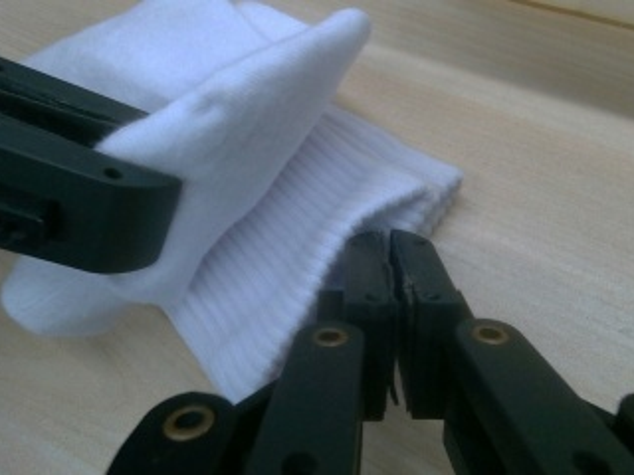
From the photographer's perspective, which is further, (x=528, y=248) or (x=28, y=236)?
(x=528, y=248)

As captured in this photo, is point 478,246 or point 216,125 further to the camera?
point 478,246

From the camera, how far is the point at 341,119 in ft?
0.40

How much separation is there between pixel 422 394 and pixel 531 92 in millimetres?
102

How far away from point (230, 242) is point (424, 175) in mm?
53

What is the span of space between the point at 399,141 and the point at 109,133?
7.7 centimetres

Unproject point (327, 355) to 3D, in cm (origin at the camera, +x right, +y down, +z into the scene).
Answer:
(0.2, 1.7, 6.4)

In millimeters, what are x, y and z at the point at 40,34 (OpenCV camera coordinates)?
(-117, -86, 189)

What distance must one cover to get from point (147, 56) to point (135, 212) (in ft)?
0.20

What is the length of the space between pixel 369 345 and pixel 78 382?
10.7cm

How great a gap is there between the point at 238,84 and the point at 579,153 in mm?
98

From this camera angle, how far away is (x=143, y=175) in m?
0.07

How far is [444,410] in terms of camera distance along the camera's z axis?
0.237ft

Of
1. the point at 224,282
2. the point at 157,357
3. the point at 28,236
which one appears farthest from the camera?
the point at 157,357

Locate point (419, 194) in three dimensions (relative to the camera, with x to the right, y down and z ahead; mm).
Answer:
(24, -10, 99)

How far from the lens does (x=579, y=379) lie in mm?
103

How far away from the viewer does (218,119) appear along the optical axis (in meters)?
0.08

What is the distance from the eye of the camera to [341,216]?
10.0 cm

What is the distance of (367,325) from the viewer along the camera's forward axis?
74 mm

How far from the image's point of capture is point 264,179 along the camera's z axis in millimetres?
95

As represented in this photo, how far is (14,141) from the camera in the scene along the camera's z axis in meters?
0.07

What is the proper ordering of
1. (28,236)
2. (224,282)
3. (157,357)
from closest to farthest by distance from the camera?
(28,236), (224,282), (157,357)
